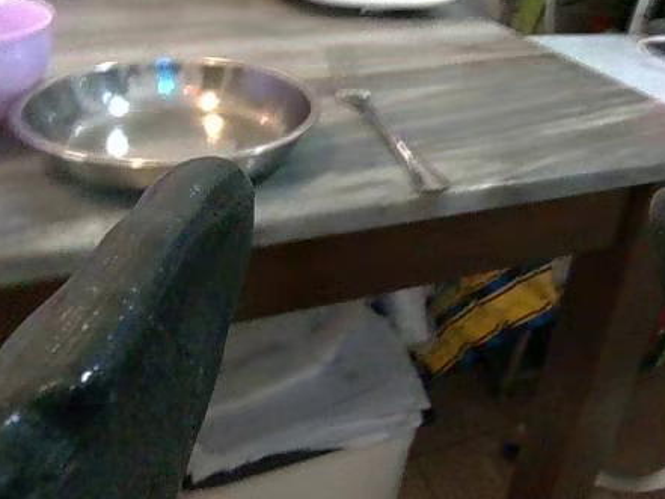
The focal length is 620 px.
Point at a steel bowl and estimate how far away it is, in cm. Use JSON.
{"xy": [157, 116], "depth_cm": 35.9}
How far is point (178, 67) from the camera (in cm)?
37.8
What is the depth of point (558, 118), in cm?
45.9
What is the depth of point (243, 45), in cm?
53.6
